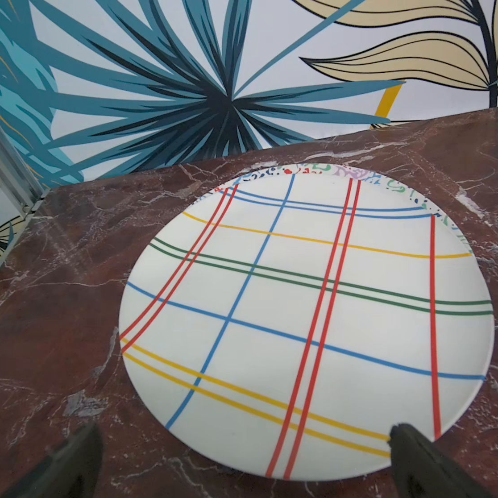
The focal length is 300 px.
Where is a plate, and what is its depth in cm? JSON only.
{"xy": [278, 365], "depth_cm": 18.5}
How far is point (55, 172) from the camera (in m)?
0.439
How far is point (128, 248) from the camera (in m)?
0.305
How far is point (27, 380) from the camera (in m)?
0.222
